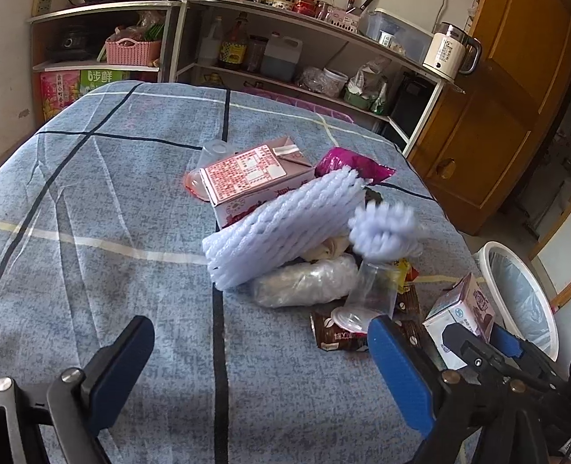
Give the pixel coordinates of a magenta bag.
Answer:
(348, 161)

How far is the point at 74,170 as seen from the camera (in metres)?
0.191

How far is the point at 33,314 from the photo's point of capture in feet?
0.336

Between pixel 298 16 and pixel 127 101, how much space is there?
0.678 m

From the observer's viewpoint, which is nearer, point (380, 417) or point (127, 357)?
point (127, 357)

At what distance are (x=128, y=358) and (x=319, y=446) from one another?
107mm

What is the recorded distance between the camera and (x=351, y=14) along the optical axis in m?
0.928

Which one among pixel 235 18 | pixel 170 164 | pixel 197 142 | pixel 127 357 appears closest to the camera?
pixel 127 357

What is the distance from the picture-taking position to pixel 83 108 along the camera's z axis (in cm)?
28.0

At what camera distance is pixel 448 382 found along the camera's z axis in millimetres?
64

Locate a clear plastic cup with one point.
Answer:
(371,291)

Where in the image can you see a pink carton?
(259, 175)

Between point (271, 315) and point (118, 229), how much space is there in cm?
12.4

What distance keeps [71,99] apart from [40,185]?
3.684 ft

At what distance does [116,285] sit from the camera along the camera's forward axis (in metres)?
0.142

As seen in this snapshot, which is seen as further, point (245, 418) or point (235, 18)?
point (235, 18)

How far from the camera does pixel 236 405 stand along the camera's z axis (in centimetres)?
11.5

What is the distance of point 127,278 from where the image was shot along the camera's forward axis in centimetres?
14.9

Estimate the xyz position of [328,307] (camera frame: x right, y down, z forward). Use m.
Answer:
(0.029, 0.050, 0.178)

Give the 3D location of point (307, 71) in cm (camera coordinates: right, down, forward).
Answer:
(11.4, -72.5, 109.2)

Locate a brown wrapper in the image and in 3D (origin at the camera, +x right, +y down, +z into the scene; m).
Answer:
[335,331], at (0.032, 0.061, 0.160)
